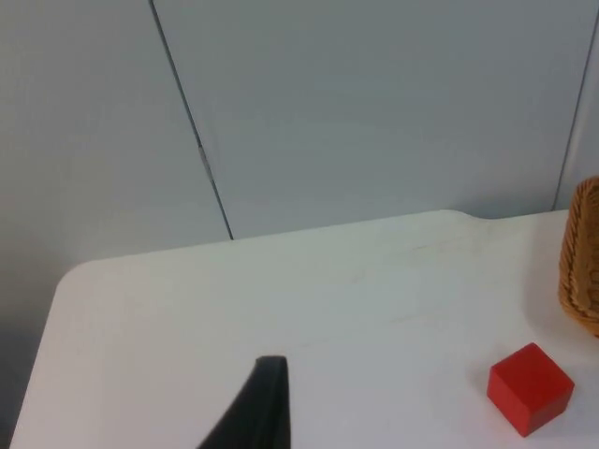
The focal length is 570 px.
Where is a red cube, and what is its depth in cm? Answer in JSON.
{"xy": [530, 387], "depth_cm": 47.2}
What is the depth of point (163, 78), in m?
0.538
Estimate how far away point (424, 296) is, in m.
0.615
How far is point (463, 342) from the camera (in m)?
0.569
